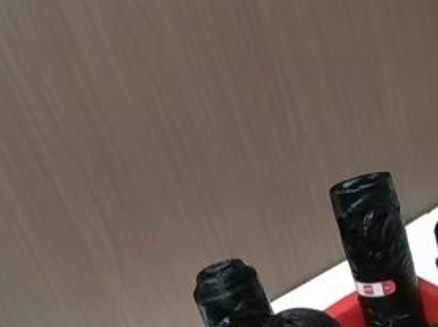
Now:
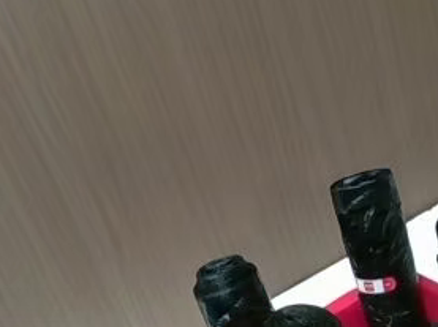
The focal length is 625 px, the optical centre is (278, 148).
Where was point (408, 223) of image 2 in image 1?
[408, 226]
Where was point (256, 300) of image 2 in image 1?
[256, 304]
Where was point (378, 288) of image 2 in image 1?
[378, 291]
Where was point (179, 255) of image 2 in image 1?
[179, 258]
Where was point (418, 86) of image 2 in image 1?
[417, 89]
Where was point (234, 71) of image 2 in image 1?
[234, 75]
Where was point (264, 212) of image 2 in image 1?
[264, 215]
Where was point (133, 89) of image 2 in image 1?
[133, 92]
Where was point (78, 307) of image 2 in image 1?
[78, 310]
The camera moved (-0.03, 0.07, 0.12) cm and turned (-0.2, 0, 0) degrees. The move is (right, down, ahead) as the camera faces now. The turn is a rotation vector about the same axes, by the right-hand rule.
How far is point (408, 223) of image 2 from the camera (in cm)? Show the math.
In image 1: (408, 226)
Lens distortion: small
Without the rotation = (408, 226) rotated by (0.2, 0, 0) degrees = (408, 224)
Parallax in y = 224 - 223 = 1 px, too small to triangulate
Depth by eye: about 69.2 cm
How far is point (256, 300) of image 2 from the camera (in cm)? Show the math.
In image 1: (256, 304)
Lens distortion: small
Without the rotation = (256, 304) rotated by (0.2, 0, 0) degrees = (256, 302)
Parallax in y = 302 - 300 = 2 px, too small to triangulate
Depth by eye: about 37.9 cm
